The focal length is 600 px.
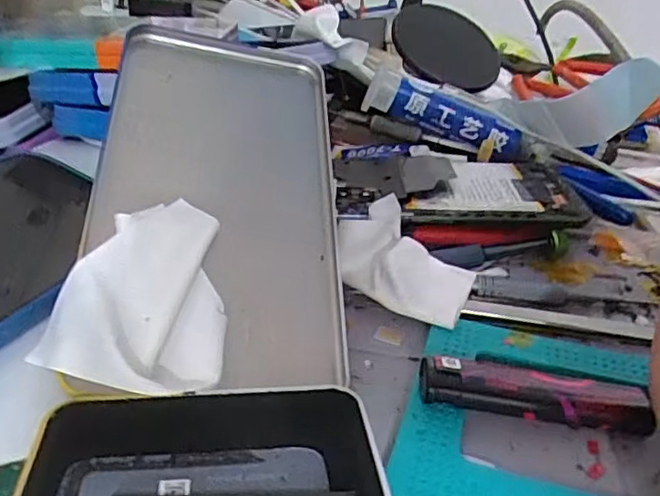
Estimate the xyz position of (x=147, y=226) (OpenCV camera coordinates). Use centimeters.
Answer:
(-7.1, -0.8, 23.4)

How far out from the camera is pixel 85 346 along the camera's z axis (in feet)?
0.64

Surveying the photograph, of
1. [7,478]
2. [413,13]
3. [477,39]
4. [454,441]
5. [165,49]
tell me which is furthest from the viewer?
[477,39]

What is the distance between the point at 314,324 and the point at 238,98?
0.13 meters

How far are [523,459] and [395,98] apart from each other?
0.26 m

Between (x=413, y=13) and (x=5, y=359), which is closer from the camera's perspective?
(x=5, y=359)

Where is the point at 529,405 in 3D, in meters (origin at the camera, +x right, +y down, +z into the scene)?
(0.069, 0.054, 0.208)

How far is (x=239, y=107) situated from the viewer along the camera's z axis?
302 mm

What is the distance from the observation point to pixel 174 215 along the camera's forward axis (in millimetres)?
244

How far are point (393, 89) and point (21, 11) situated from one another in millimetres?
402

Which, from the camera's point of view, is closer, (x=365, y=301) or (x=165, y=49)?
(x=365, y=301)

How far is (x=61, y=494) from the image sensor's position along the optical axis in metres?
0.16

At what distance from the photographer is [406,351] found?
247mm

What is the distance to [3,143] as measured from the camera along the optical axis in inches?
12.81

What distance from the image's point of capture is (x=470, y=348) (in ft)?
0.80

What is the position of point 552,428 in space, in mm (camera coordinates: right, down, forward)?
(78, 63, 211)

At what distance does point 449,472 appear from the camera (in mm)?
188

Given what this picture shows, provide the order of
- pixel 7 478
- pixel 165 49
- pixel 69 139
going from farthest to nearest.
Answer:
1. pixel 69 139
2. pixel 165 49
3. pixel 7 478

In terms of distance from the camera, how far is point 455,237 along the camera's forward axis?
12.30 inches

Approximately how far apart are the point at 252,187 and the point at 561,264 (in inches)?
6.44

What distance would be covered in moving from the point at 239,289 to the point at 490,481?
0.11 metres

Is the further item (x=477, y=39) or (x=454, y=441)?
(x=477, y=39)

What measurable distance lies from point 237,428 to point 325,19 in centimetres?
31.3
